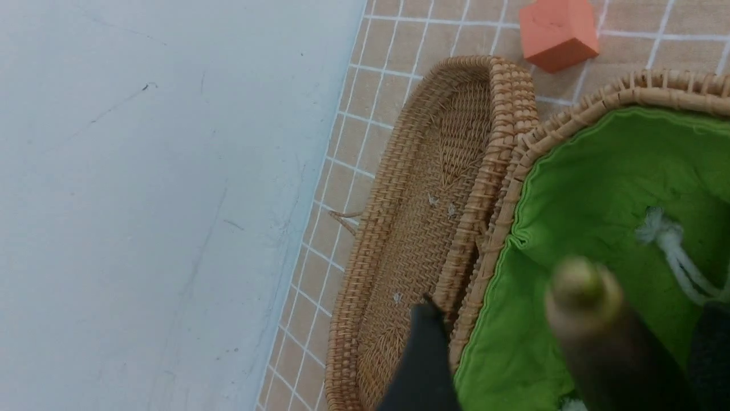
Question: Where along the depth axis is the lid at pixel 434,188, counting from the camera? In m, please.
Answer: 0.384

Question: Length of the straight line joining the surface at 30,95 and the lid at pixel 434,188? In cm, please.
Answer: 29.1

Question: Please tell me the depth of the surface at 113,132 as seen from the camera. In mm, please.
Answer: 398

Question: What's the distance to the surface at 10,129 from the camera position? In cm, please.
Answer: 35.6

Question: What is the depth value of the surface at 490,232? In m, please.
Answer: 0.233

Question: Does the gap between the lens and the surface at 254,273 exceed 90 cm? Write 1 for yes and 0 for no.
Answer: 0

